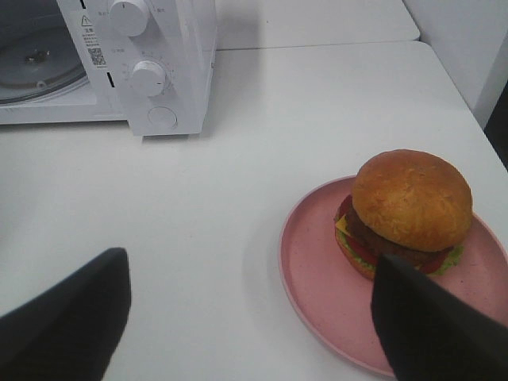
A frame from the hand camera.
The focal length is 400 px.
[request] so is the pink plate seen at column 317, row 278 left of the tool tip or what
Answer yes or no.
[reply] No
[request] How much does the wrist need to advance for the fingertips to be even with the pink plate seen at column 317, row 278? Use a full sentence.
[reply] Depth-wise, along the approach, the pink plate seen at column 317, row 278 lies in front of the fingers by 20.8 centimeters.
